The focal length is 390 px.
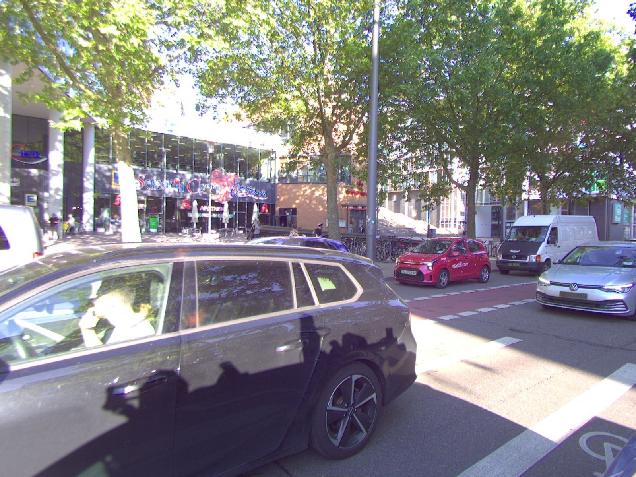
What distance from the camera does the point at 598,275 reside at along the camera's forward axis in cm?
718

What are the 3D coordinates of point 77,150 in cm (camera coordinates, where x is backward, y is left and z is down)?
(-3478, 2069, -727)

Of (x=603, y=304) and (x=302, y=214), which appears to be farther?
(x=302, y=214)

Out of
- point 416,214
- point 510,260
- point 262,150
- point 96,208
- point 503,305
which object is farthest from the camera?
point 416,214

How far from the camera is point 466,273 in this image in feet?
39.9

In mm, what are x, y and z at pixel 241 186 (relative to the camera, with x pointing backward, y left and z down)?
(-44218, 8495, -5583)

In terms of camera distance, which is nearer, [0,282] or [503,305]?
[0,282]

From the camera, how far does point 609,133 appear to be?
2484cm

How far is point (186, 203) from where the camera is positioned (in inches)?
1602

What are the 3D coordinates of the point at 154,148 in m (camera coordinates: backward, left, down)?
(-47.75, 19.47, -10.39)

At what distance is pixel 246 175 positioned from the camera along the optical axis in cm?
4463

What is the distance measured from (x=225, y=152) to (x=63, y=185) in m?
19.4

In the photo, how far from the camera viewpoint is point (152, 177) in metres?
38.9

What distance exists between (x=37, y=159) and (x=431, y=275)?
103ft

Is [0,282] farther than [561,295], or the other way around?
[561,295]

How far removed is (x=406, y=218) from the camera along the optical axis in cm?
7322

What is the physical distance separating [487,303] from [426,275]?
2.70 metres

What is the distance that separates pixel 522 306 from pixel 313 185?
37.8 m

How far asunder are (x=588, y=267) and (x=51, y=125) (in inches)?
534

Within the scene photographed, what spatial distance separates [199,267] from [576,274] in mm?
7777

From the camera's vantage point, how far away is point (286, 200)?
151 ft

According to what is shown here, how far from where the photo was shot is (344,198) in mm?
45069

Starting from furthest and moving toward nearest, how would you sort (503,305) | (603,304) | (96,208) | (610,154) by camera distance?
(96,208)
(610,154)
(503,305)
(603,304)
